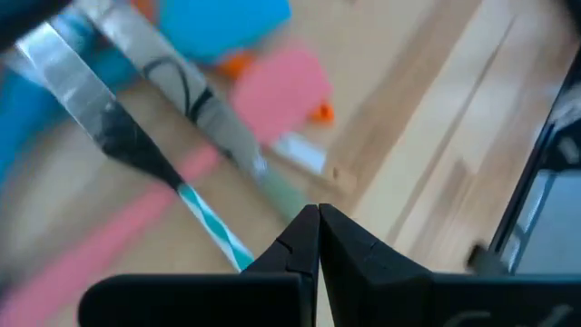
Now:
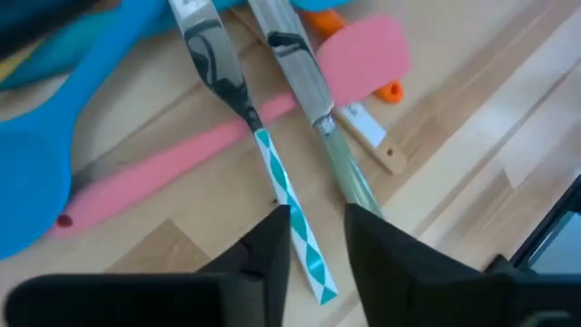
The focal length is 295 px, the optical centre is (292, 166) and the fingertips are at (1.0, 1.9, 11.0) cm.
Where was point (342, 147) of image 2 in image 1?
[279, 184]
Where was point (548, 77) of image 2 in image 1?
[482, 54]
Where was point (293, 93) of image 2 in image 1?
[213, 144]
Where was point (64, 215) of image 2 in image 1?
out of view
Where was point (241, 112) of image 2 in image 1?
[163, 176]
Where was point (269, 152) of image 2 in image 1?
[201, 210]
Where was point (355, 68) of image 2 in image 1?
[273, 101]
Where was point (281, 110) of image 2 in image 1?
[205, 165]
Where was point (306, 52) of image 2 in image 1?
[219, 103]
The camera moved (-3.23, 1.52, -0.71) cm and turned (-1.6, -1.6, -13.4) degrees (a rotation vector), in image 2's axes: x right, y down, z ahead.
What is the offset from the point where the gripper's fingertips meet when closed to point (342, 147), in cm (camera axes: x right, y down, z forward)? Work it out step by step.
Same point in image 1: (279, 184)
Lens distortion: small
Corrected for the turn = (279, 184) rotated by (1.6, 1.6, 13.4) degrees = (284, 173)
Disparity in x = 284 - 342 = -58 px
Pixels from centre = 284 - 292 = -8 px
Depth = (focal length * move right - pixels from centre * move ahead) / disparity = (295 * (-3.23) - (-8) * (-0.71)) / (-58) = (-952.85 - 5.68) / (-58) = -958.53 / (-58) = 16.5 cm
Right of the camera = (x - centre x) * depth / focal length = (342 - 292) * 16.5 / 295 = 2.8 cm
Down from the camera = (y - centre y) * depth / focal length = (147 - 166) * 16.5 / 295 = -1.1 cm
From the fingertips = (right, down, depth) - fingertips = (2.8, -1.1, 16.5) - (1.0, 1.9, 11.0) = (1.8, -3.0, 5.5) cm
Between the fingers? no
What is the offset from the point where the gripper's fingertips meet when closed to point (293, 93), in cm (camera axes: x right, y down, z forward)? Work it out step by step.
Same point in image 1: (213, 144)
Lens distortion: small
Corrected for the turn = (213, 144) rotated by (1.6, 1.6, 13.4) degrees = (230, 119)
Disparity in x = 230 - 293 = -63 px
Pixels from centre = 230 - 292 = -62 px
Depth = (focal length * move right - pixels from centre * move ahead) / disparity = (295 * (-3.23) - (-62) * (-0.71)) / (-63) = (-952.85 - 44.02) / (-63) = -996.87 / (-63) = 15.8 cm
Right of the camera = (x - centre x) * depth / focal length = (293 - 292) * 15.8 / 295 = 0.1 cm
Down from the camera = (y - centre y) * depth / focal length = (93 - 166) * 15.8 / 295 = -3.9 cm
From the fingertips = (right, down, depth) - fingertips = (0.1, -3.9, 15.8) - (1.0, 1.9, 11.0) = (-0.9, -5.8, 4.8) cm
Between the fingers? no
